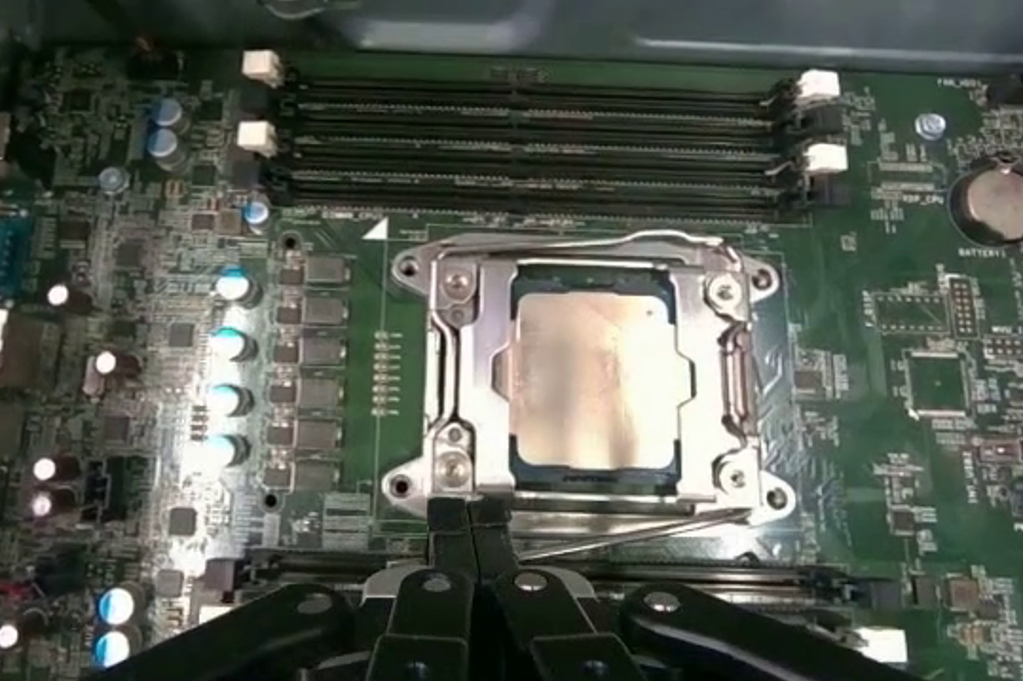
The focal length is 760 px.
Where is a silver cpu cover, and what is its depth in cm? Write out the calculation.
Pixel: (606, 386)
Edge pixels: (425, 385), (754, 379)
Apparent size = sqrt((754 - 425)^2 + (385 - 379)^2) = 329 px
True size ≈ 8.3 cm
Depth = focal length * true size / apparent size = 760 * 8.3 / 329 = 19.2 cm
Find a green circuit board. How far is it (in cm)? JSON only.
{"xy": [896, 334], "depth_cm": 19.8}
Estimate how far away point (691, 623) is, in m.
0.104
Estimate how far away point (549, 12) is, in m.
0.199
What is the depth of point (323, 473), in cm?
18.5
